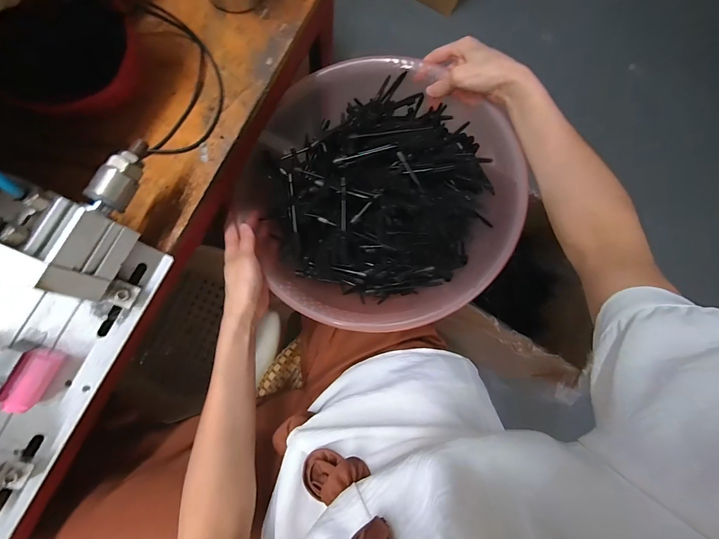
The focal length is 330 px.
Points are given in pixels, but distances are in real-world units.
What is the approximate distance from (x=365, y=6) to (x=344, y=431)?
1537 millimetres

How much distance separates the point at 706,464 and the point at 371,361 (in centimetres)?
31.8

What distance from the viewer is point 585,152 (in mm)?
346

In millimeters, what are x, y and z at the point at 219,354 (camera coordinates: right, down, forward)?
(-151, 91, 358)

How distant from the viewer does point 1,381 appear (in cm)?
26.2

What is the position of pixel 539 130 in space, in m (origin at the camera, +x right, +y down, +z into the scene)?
(0.200, -0.154, 0.371)

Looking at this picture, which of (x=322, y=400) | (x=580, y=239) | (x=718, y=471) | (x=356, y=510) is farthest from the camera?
(x=322, y=400)

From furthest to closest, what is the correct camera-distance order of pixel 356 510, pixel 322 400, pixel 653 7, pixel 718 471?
1. pixel 653 7
2. pixel 322 400
3. pixel 356 510
4. pixel 718 471

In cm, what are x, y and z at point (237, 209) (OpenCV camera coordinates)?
(-15.7, -7.7, 42.9)

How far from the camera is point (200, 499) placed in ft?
1.037

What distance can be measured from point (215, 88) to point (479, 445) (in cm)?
42.2

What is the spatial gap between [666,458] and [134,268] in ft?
1.361

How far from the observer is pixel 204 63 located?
362 millimetres

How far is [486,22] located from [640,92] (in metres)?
0.776

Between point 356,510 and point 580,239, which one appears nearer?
point 356,510

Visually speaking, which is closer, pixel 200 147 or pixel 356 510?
pixel 356 510

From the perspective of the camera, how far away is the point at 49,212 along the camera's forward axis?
245 mm

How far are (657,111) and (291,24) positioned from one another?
162.7cm

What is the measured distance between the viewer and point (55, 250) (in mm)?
244

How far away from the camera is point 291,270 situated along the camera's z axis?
454mm

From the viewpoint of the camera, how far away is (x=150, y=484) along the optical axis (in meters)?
0.411

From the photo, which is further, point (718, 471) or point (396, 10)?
point (396, 10)

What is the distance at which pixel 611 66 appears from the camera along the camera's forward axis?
1433mm
